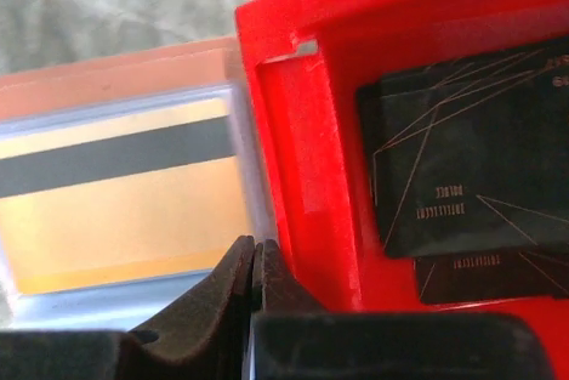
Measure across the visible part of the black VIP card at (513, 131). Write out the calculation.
Actual span ≈ 5.7 cm
Endpoints: (502, 52), (530, 248)
Span in the image = √((530 - 502)² + (248 - 52)²) = 198 px
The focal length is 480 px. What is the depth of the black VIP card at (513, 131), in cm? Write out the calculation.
Distance from the camera = focal length × actual span / span in the image = 480 × 5.7 / 198 = 13.8 cm
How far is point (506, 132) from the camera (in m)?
0.13
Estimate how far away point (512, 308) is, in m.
0.15
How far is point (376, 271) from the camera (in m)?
0.14
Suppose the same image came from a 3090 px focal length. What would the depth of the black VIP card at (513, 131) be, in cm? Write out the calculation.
Distance from the camera = focal length × actual span / span in the image = 3090 × 5.7 / 198 = 89.0 cm
